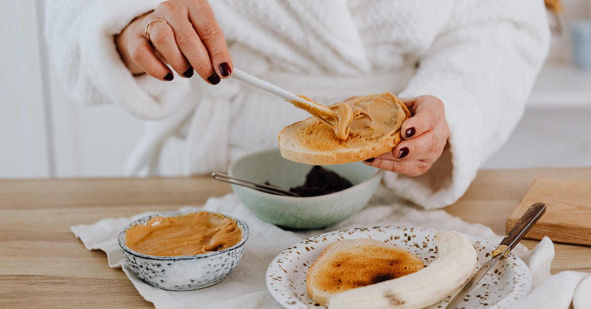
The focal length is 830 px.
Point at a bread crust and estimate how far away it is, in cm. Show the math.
Position in the image: (330, 147)
Endpoints: (279, 148), (410, 116)
Size in pixels = √((410 - 279)² + (148 - 116)²) = 135 px
Actual size ≈ 12.2 cm
Depth = focal length · actual size / size in pixels = 830 · 12.2 / 135 = 75.0 cm
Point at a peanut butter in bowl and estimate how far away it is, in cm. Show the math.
Position in the image: (183, 248)
Endpoints: (121, 252), (245, 244)
Size in pixels = √((245 - 121)² + (252 - 244)²) = 124 px
Actual size ≈ 10.7 cm
Depth = focal length · actual size / size in pixels = 830 · 10.7 / 124 = 71.6 cm
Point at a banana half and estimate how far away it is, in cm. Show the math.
Position in the image: (419, 280)
Endpoints: (329, 308), (476, 256)
Size in pixels = √((476 - 329)² + (308 - 256)²) = 156 px
Actual size ≈ 12.3 cm
Depth = focal length · actual size / size in pixels = 830 · 12.3 / 156 = 65.4 cm
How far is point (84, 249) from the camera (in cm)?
81.9
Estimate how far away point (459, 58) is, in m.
0.96
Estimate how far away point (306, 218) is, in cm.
81.1
